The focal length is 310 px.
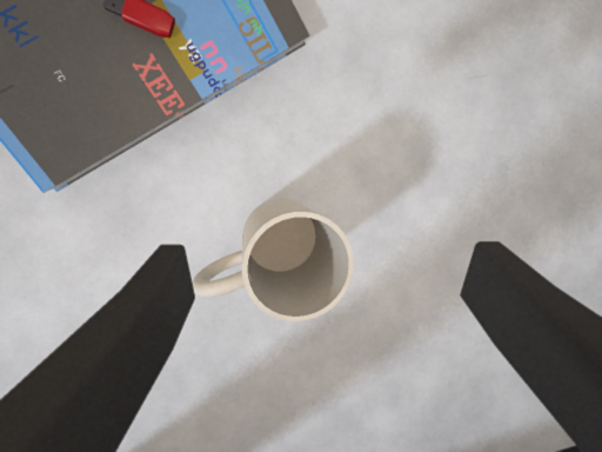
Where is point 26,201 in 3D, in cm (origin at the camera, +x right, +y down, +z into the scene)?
(-20.3, -1.8, 23.2)

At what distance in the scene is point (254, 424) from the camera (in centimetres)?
29.6

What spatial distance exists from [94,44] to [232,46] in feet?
0.295

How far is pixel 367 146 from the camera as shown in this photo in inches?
10.70

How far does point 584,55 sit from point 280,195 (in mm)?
316

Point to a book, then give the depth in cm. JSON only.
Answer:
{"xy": [122, 74], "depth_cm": 21.5}

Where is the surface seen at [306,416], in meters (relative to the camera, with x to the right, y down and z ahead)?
(0.005, 0.184, 0.304)

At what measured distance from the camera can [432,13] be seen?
0.263 metres

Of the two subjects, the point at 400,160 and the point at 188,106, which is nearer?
the point at 188,106

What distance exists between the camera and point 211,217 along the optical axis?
10.14 inches

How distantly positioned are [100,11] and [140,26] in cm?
2.8

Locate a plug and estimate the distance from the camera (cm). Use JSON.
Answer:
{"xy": [144, 15], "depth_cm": 20.4}

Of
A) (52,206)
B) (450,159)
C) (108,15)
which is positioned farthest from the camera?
(450,159)

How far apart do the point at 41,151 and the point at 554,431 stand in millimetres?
577

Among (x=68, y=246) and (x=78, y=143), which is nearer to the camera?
(x=78, y=143)

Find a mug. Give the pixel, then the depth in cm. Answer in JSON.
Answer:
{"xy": [285, 263], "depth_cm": 27.1}

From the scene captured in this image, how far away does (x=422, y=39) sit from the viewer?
0.265 metres

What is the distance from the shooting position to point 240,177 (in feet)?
0.842

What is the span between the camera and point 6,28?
0.199m

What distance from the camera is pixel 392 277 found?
297 mm
